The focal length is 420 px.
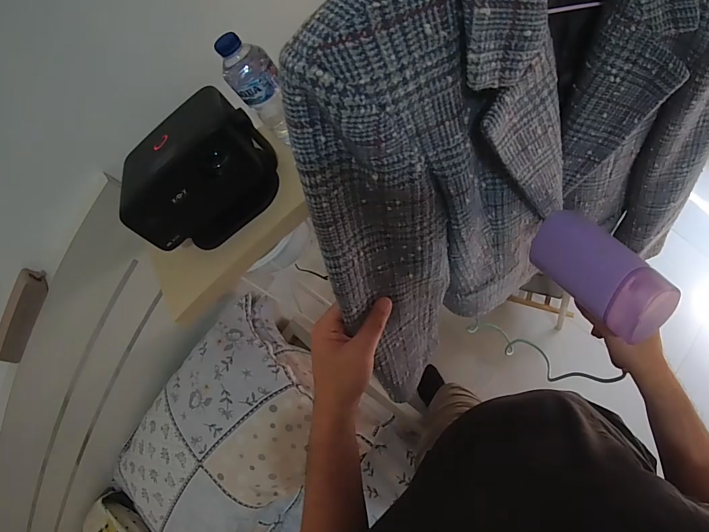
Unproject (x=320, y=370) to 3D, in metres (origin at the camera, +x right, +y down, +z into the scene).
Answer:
(-0.037, 0.109, 0.426)

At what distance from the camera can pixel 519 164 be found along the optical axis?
32.7 centimetres

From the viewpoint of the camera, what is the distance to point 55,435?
0.709 metres

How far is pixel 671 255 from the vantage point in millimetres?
1185

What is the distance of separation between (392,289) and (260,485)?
1.923ft

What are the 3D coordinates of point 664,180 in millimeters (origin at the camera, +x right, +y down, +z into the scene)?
(377, -124, 407)

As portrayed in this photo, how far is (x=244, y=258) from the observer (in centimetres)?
63.2

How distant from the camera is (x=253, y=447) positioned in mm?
759

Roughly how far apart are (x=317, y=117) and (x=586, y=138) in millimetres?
258

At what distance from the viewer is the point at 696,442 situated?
28.7 cm

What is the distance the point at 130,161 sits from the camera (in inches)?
21.38

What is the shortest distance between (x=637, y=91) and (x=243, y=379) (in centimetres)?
81.7

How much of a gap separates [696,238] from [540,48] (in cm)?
155.1

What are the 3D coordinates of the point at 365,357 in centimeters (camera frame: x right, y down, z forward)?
(1.1, 9.4, 41.9)

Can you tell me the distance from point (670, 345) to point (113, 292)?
163.8 centimetres

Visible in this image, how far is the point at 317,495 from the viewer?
1.323 ft

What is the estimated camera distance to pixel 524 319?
141.4 cm

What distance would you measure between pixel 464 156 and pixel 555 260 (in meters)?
0.189
